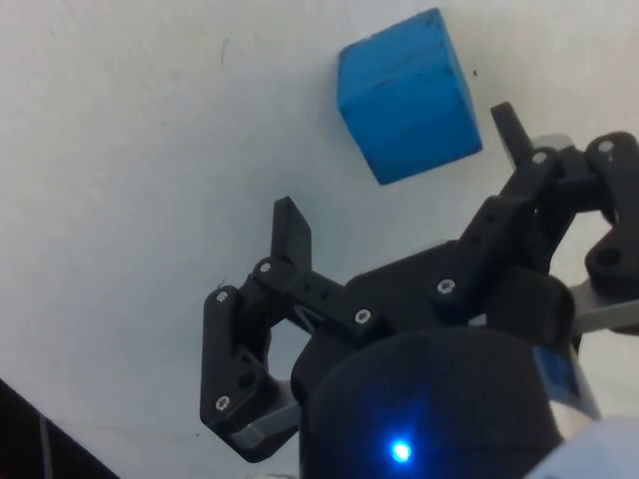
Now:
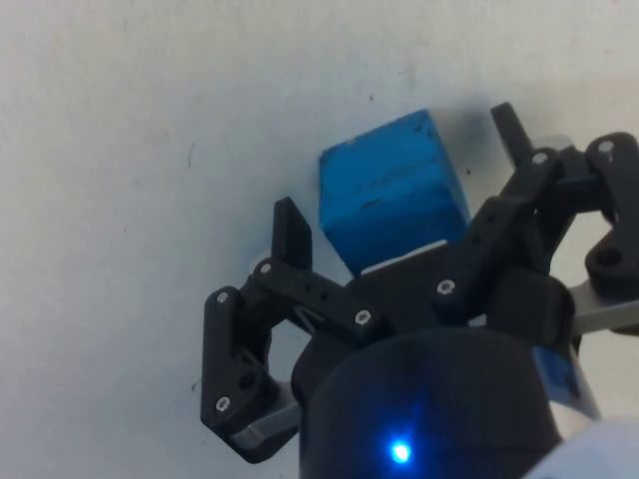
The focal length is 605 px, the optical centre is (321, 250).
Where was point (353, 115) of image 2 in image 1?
[371, 12]
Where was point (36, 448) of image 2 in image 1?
[70, 347]
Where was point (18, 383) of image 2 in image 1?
[58, 278]
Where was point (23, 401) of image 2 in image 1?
[61, 297]
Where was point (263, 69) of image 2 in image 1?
out of view
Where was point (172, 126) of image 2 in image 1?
[208, 19]
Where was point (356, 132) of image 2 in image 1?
[374, 29]
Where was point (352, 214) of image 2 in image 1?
[367, 93]
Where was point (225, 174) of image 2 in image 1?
[253, 69]
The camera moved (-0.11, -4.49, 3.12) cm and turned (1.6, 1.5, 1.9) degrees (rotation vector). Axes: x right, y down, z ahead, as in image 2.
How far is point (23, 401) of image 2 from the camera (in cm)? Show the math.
In image 1: (61, 297)
Lens distortion: small
With the camera's turn undone = (61, 297) rotated by (-1.6, -1.5, -1.9) degrees = (43, 324)
Shift in y = 324 − 401 = -77 px
Pixels from centre = 324 − 250 = 74 px
Depth = (focal length × move down − pixels from centre × move ahead) / shift = (605 × (-4.49) − 74 × 3.12) / (-77) = (-2716.45 − 230.88) / (-77) = -2947.33 / (-77) = 38.3 cm
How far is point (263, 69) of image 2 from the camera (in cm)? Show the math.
In image 1: out of view, so can't triangulate
Depth by eye ≈ 23.6 cm
